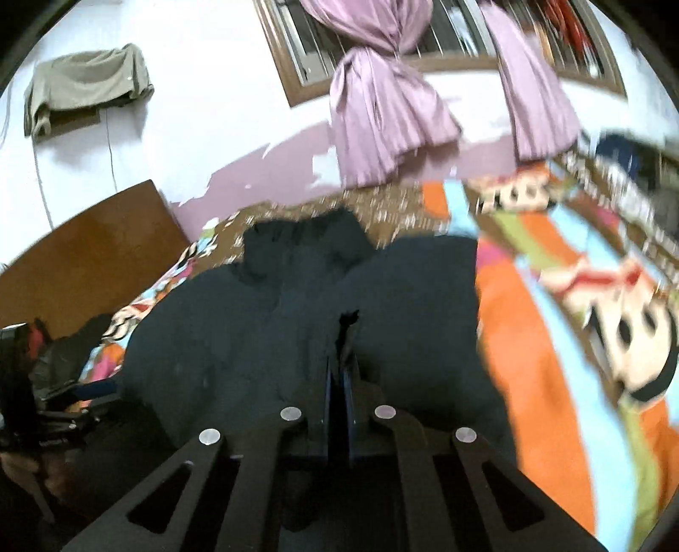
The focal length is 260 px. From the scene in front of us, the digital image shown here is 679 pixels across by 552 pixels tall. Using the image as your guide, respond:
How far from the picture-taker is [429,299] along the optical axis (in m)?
0.259

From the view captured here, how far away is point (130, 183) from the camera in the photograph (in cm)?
95.7

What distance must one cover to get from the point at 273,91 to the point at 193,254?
0.770m

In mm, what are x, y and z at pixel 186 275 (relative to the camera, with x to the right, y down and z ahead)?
(-514, -70, 798)

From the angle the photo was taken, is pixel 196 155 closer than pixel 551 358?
No

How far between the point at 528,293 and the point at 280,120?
42.83 inches

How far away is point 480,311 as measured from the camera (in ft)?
0.838

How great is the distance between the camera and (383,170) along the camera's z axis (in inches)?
34.06

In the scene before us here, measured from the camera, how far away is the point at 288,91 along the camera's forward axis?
0.817 meters

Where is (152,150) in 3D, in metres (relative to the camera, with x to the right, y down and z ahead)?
(-1.023, -0.816, 1.020)

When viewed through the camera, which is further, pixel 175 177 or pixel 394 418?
pixel 175 177

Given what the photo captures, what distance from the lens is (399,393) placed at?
0.186 m

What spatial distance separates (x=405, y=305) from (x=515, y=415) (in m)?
0.157

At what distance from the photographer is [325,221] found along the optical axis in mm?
417

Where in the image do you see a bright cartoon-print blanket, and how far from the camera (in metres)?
(552,360), 0.173 metres

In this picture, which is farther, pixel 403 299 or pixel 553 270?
pixel 553 270

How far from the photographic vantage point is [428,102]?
0.707 meters

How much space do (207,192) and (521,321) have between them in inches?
54.18
